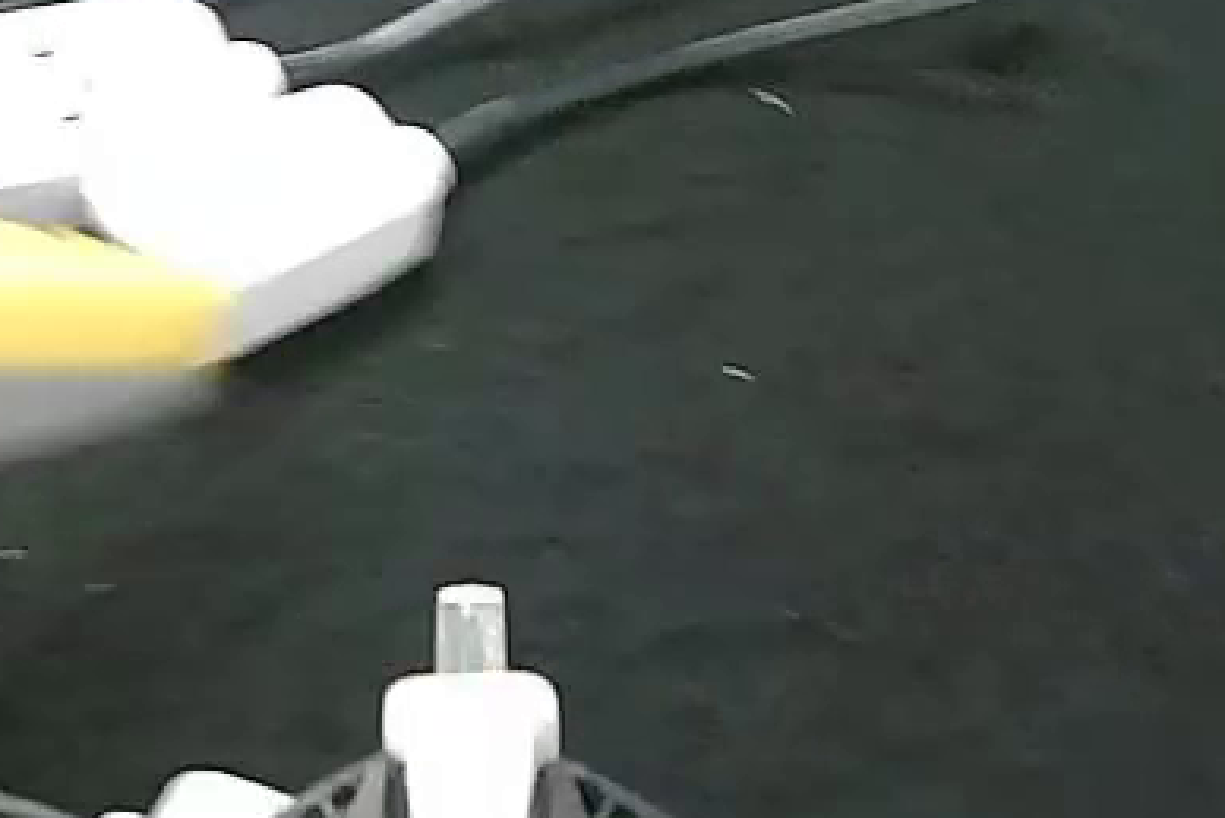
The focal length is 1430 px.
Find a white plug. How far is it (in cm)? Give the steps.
Position in the image: (301, 200)
Edges: (123, 244), (452, 168)
Apparent span = √((452 - 123)² + (244 - 168)²) = 338 px
Physical span ≈ 5.3 cm
Depth = focal length × physical span / apparent span = 1430 × 5.3 / 338 = 22.4 cm
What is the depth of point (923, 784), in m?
0.208
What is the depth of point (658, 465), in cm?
22.6
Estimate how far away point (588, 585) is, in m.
0.216
